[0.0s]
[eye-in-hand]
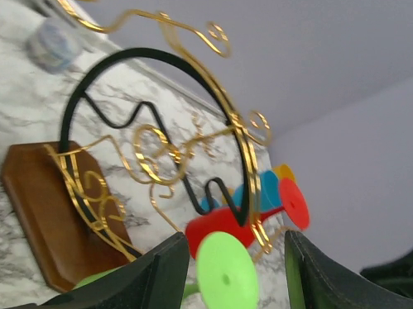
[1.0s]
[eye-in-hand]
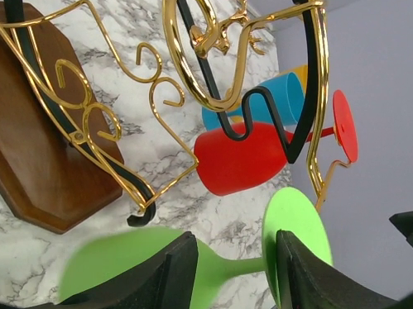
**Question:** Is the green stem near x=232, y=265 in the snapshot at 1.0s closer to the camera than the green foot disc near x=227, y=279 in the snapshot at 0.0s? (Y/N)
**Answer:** Y.

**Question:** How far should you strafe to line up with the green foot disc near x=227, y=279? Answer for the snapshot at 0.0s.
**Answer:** Left: 11 mm.

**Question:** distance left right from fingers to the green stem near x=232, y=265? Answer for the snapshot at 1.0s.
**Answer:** Left: 3 mm.

